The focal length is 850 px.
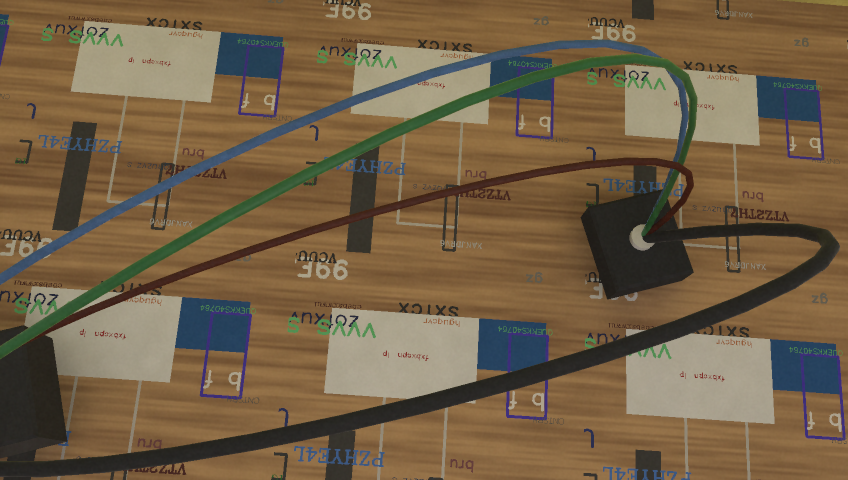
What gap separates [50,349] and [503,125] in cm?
32.9

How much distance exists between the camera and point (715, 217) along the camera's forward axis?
0.581m

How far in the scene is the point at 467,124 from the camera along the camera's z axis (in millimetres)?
592

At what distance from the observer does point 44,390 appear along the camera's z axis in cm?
49.9

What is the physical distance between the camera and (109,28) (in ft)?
1.964

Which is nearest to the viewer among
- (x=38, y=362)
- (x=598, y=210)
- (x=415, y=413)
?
(x=415, y=413)

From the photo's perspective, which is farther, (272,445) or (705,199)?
(705,199)

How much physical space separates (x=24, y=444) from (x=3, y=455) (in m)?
0.031

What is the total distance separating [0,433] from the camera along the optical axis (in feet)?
1.546

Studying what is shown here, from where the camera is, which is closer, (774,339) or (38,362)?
(38,362)

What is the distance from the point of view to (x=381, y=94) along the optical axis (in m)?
0.330

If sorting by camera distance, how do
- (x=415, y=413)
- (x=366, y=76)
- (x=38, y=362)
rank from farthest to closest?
(x=366, y=76)
(x=38, y=362)
(x=415, y=413)

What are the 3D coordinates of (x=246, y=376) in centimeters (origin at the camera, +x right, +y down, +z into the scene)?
(-11.2, 8.6, 53.6)

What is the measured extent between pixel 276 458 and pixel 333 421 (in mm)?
197

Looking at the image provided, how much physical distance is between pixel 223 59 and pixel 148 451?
0.318 metres

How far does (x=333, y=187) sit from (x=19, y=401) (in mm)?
230

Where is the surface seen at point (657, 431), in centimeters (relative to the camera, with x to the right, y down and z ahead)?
(14.8, 12.1, 53.9)

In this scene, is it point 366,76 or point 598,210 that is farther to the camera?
point 366,76

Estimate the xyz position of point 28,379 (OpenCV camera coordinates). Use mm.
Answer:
(-224, 79, 481)

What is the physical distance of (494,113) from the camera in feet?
1.952

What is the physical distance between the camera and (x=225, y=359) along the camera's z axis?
53.8 cm

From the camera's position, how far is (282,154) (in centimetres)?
57.8

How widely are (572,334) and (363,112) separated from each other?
8.17 inches
